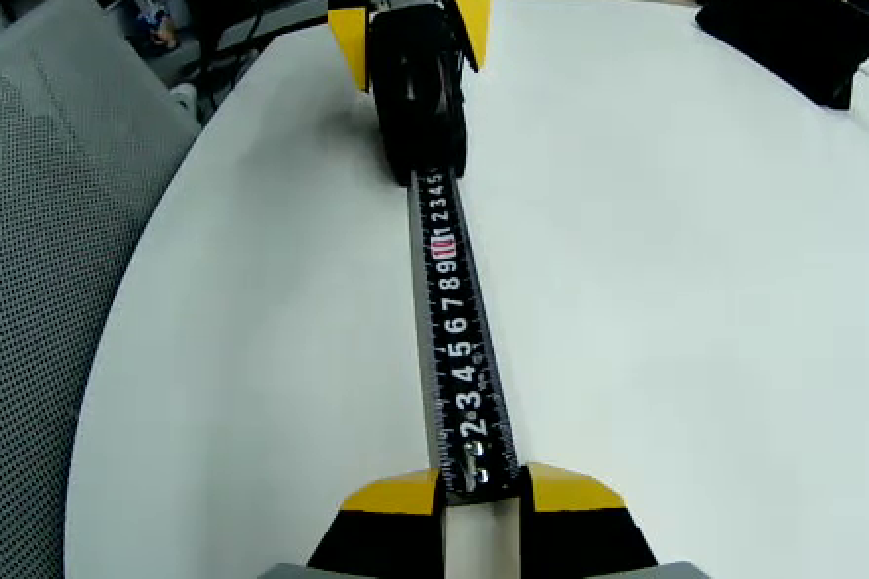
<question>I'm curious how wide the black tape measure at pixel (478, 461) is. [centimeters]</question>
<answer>2.5</answer>
